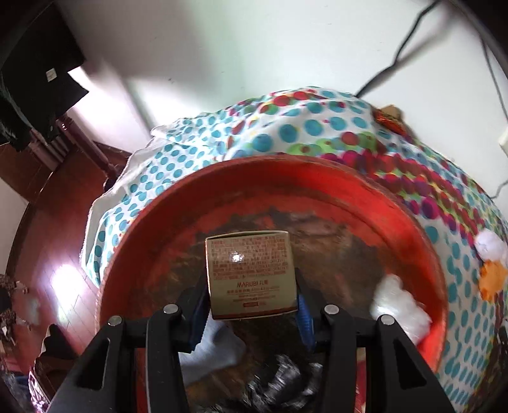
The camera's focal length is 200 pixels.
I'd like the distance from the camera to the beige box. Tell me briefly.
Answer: Roughly 3.7 in.
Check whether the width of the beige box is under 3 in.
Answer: yep
